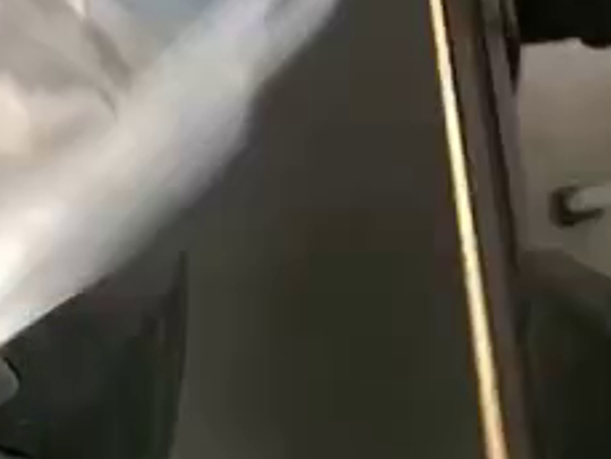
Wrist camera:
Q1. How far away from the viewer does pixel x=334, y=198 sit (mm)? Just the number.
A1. 336

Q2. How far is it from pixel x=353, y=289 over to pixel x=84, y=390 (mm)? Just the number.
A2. 262

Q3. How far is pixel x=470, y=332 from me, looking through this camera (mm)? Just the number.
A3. 329

